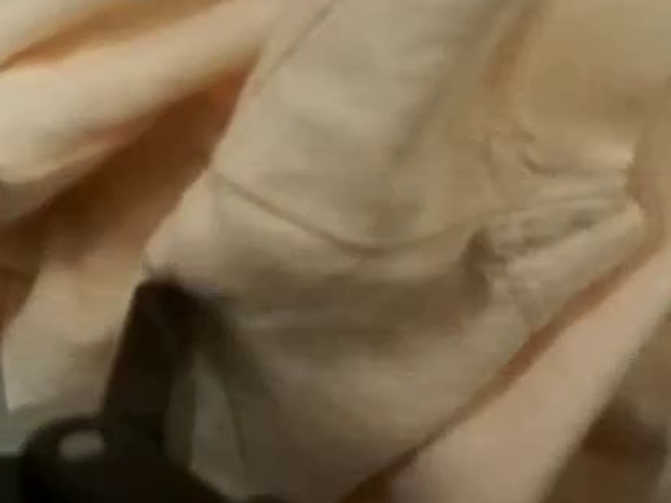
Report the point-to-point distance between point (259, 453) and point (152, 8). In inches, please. Around 2.4 inches, point to point.
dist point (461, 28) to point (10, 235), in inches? I'd say 2.9 inches.
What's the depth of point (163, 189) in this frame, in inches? Roughly 6.5 inches from the viewpoint.
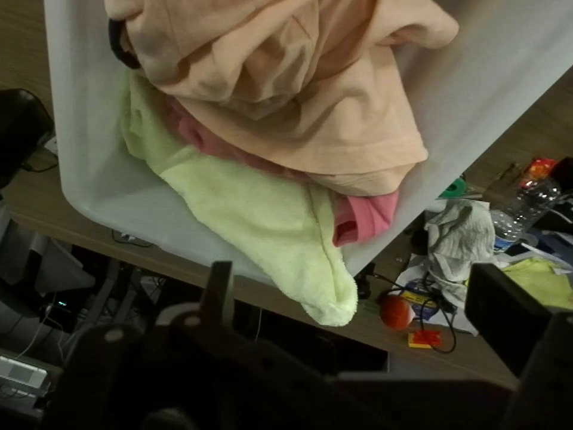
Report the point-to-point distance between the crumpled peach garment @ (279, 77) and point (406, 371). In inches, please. Around 50.9 inches, point to point.
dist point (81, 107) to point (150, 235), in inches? I'd say 5.3 inches.
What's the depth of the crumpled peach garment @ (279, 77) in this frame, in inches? Roughly 9.7 inches from the viewpoint.
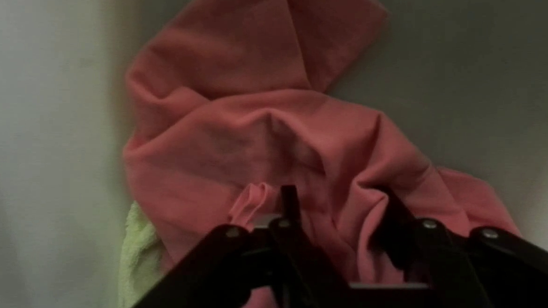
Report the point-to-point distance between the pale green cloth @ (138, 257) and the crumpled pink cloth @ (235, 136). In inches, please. Around 3.9 inches, point to point.
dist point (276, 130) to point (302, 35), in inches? I'd say 1.7 inches.
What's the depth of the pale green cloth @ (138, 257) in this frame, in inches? Roughly 7.7 inches from the viewpoint.
